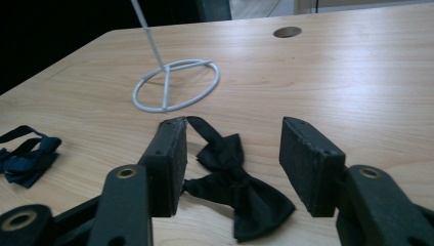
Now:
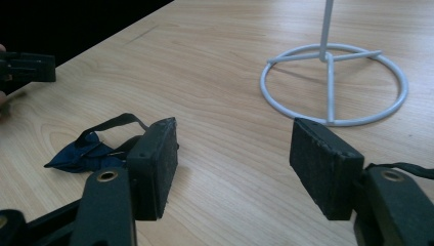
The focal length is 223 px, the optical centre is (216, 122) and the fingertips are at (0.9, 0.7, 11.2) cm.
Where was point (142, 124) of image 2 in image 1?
[39, 133]
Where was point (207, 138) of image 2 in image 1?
[89, 135]
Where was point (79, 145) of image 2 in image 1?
out of view
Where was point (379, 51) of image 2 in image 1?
[210, 60]
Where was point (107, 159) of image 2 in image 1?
[11, 161]
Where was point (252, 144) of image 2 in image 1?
[117, 132]
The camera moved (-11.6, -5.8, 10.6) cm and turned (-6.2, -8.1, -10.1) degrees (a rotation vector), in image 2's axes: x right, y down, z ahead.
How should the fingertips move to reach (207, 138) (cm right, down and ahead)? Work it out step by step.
Match in image 1: (89, 135)
Lens distortion: small
Without the rotation = (89, 135) rotated by (6.2, 8.1, 10.1) degrees = (129, 92)
Disparity in x = 129 − 207 = -78 px
Pixels from centre = 129 − 216 = -87 px
Depth = (focal length × move right − pixels from centre × move ahead) / disparity = (223 × (-11.6) − (-87) × 10.6) / (-78) = (-2586.8 − (-922.2)) / (-78) = -1664.6 / (-78) = 21.3 cm
Right of the camera = (x − centre x) × depth / focal length = (207 − 216) × 21.3 / 223 = -0.9 cm
Down from the camera = (y − centre y) × depth / focal length = (138 − 122) × 21.3 / 223 = 1.5 cm
From the fingertips = (right, down, depth) − fingertips = (-0.9, 1.5, 21.3) − (0.9, 0.7, 11.2) = (-1.8, 0.8, 10.1) cm
Between the fingers? no
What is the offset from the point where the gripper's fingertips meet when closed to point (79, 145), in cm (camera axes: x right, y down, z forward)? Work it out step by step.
Match in image 1: out of view, so can't triangulate
Estimated depth ≈ 19.3 cm
Right of the camera ≈ -12.0 cm
Down from the camera ≈ 1.9 cm
From the fingertips = (right, down, depth) − fingertips = (-12.0, 1.9, 19.3) − (0.9, 0.7, 11.2) = (-12.9, 1.2, 8.1) cm
Between the fingers? no
